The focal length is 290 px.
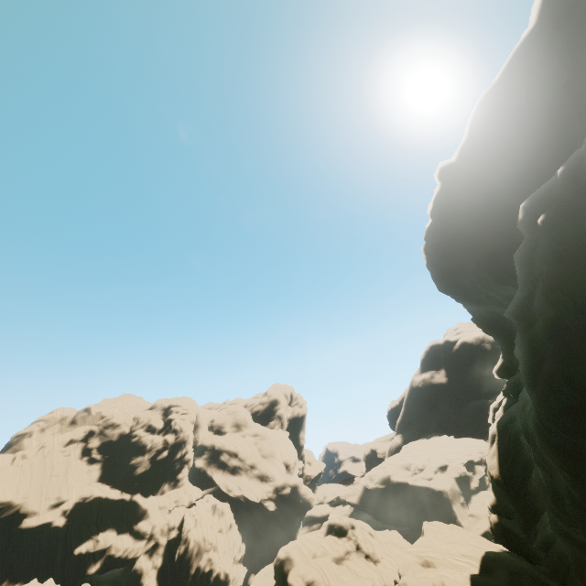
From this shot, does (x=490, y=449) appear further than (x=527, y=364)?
Yes

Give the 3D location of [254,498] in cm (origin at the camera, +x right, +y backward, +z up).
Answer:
(-873, -6575, -4613)

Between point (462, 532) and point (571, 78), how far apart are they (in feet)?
120

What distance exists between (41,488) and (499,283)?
70646 millimetres

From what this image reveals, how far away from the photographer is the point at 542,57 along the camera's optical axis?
79.4 ft

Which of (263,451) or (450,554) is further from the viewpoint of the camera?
(263,451)

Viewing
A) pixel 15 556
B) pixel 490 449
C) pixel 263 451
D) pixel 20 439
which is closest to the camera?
pixel 490 449

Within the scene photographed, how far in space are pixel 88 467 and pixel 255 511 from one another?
36505 millimetres

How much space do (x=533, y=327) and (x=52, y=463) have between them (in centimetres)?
7046

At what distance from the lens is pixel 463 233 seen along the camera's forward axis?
109 ft

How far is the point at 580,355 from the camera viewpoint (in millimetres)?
8797

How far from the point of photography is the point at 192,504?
5438 cm

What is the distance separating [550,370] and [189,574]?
200 ft

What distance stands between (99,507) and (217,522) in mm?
21357

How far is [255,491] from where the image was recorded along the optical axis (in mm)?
67750

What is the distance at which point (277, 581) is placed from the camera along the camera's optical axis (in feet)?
105

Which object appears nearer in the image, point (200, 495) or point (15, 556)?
point (15, 556)

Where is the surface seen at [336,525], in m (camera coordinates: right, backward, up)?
(5.61, -37.78, -29.93)

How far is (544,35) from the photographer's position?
2467 centimetres

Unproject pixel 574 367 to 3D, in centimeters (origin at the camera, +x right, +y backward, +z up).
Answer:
(841, -875, -223)

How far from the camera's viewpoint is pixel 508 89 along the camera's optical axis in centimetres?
2575

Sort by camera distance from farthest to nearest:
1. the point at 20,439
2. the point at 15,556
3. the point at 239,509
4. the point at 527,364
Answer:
1. the point at 239,509
2. the point at 20,439
3. the point at 15,556
4. the point at 527,364

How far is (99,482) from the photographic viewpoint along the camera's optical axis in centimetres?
5122
